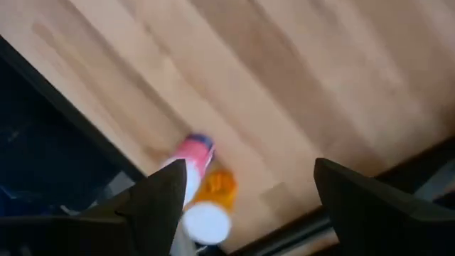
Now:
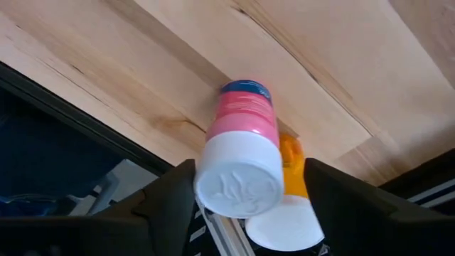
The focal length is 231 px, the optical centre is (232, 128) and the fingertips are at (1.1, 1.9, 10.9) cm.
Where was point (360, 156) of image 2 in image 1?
[275, 195]
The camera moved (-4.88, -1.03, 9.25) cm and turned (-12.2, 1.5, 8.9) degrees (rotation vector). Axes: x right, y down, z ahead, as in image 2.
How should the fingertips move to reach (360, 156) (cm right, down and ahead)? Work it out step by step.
Same point in image 1: (275, 195)
Lens distortion: small
Without the rotation = (275, 195) rotated by (12.2, -1.5, -8.9) degrees = (273, 137)
Parallax in x = 273 - 360 = -87 px
Pixels from centre = 273 - 232 = 41 px
Depth = (focal length * move right - pixels from centre * move ahead) / parallax = (231 * (-4.88) - 41 * 9.25) / (-87) = (-1127.28 - 379.25) / (-87) = -1506.53 / (-87) = 17.3 cm
Right of the camera = (x - centre x) * depth / focal length = (360 - 232) * 17.3 / 231 = 9.6 cm
Down from the camera = (y - centre y) * depth / focal length = (156 - 128) * 17.3 / 231 = 2.1 cm
Offset = (right, down, depth) - fingertips = (9.6, 2.1, 17.3) - (1.1, 1.9, 10.9) = (8.5, 0.2, 6.4) cm
If I closed now, would that point be between the fingertips? no
